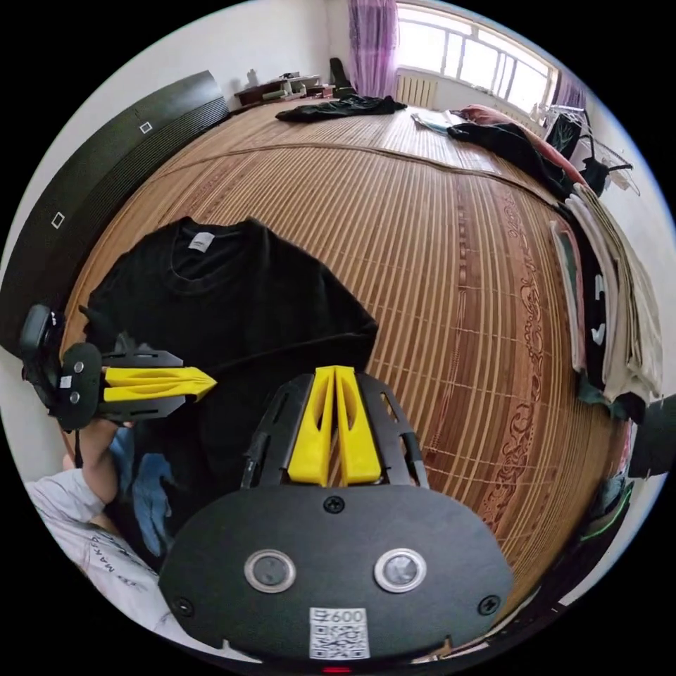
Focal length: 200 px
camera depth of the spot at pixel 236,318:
27 cm
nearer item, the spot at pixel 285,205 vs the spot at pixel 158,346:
The spot at pixel 158,346
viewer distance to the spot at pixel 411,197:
32 cm
